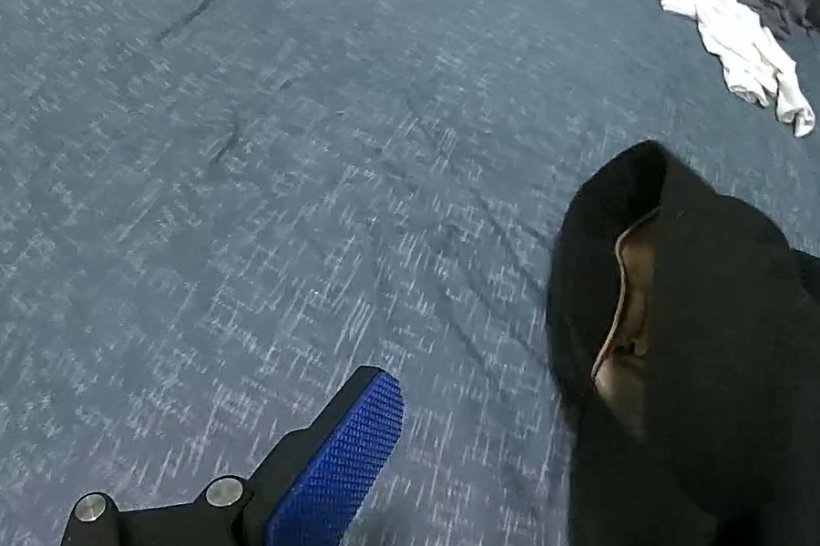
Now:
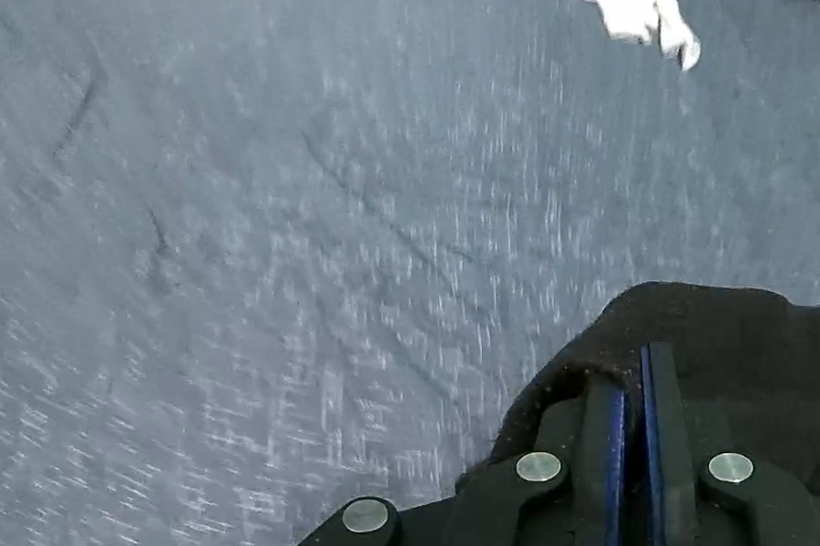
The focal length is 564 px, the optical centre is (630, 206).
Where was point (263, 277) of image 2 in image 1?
[326, 195]
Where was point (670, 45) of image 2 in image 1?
[785, 111]
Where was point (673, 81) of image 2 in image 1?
[785, 146]
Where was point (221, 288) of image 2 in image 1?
[279, 192]
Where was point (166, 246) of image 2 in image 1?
[237, 141]
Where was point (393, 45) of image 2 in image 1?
[513, 43]
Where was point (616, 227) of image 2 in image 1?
hidden
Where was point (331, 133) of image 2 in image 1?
[434, 97]
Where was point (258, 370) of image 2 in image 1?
[287, 277]
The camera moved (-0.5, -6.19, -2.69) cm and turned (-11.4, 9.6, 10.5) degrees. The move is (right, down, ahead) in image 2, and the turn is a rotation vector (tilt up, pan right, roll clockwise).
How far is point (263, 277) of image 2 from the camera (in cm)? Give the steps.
Match in image 1: (326, 195)
Lens distortion: too large to triangulate
Depth by eye: about 26.7 cm
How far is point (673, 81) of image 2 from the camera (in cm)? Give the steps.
Match in image 1: (785, 146)
Lens distortion: small
Corrected for the turn = (785, 146) rotated by (11.4, -9.6, -10.5) degrees = (668, 13)
Parallax in y = 13 - 81 = -68 px
Pixels from centre = 13 - 206 = -193 px
Depth = (focal length * move down - pixels from centre * move ahead) / parallax = (564 * (-6.19) - (-193) * (-2.69)) / (-68) = (-3491.16 - 519.17) / (-68) = -4010.33 / (-68) = 59.0 cm
